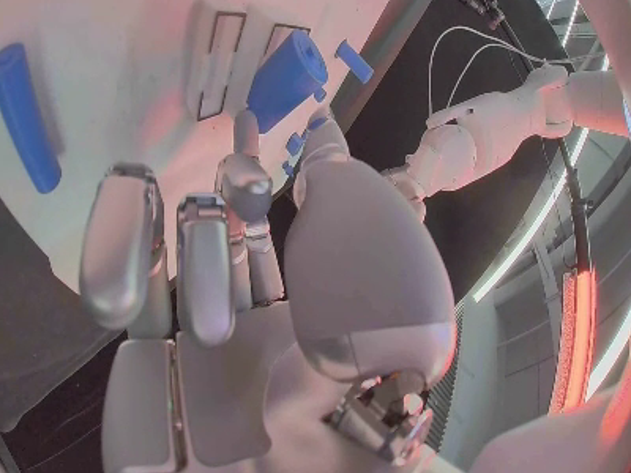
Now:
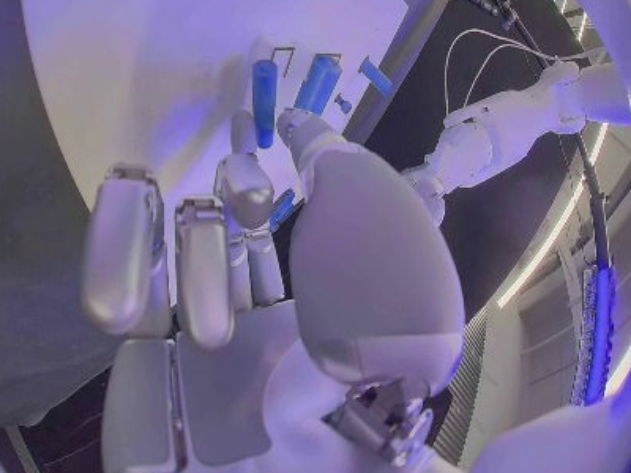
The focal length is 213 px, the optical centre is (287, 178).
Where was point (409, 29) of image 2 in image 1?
[393, 18]
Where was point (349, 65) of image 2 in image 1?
[324, 46]
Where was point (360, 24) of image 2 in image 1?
[338, 0]
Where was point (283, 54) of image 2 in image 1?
[236, 22]
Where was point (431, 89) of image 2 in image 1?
[413, 84]
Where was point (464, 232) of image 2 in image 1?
[442, 229]
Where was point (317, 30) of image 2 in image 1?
out of view
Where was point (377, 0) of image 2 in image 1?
out of view
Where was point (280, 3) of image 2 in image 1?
out of view
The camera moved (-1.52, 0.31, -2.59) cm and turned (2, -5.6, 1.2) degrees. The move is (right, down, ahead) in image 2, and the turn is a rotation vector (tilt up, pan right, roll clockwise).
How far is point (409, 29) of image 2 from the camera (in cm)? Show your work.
Same point in image 1: (393, 18)
Lens distortion: too large to triangulate
Depth ≈ 31.5 cm
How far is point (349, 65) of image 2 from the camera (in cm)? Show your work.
Same point in image 1: (324, 46)
Lens distortion: too large to triangulate
Depth ≈ 21.9 cm
